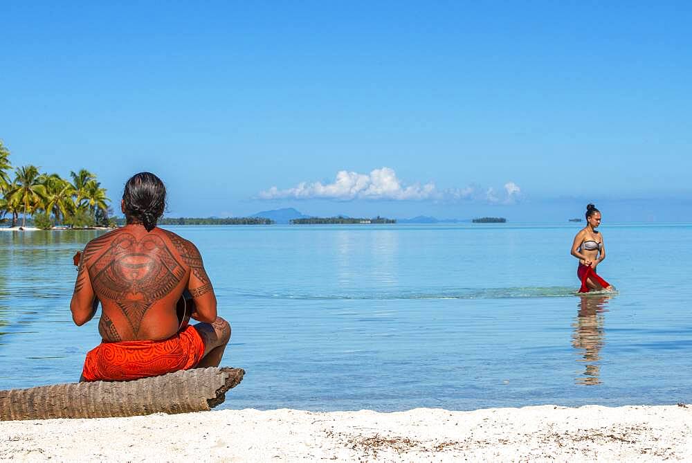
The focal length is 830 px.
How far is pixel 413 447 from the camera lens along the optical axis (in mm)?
5219

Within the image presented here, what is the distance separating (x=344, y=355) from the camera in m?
10.5

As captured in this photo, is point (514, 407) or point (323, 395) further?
point (323, 395)

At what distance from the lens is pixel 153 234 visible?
582 centimetres

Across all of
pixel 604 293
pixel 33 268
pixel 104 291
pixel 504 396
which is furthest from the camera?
pixel 33 268

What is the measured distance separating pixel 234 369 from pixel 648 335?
7.97 metres

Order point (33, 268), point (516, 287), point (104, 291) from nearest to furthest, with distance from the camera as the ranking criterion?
point (104, 291), point (516, 287), point (33, 268)

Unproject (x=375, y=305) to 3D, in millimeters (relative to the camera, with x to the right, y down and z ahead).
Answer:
(629, 1583, 17656)

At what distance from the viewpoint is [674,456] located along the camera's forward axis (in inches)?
194

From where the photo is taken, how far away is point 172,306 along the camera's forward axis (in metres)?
5.86

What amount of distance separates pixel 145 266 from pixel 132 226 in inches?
12.0

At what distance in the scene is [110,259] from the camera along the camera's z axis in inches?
225

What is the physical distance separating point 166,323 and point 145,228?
2.25 ft

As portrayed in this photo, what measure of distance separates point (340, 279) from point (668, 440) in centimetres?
2092

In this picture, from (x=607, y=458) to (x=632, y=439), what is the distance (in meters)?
0.47

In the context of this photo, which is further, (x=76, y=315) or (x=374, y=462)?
(x=76, y=315)

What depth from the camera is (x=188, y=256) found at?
5.80m

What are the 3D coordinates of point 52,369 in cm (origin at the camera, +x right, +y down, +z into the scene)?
(-338, 159, 952)

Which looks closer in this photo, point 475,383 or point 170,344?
point 170,344

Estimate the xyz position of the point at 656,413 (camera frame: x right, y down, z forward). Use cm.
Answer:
(227, 133, 603)

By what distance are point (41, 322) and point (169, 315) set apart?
896cm

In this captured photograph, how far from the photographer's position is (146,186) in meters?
5.68

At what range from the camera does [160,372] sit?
599 cm
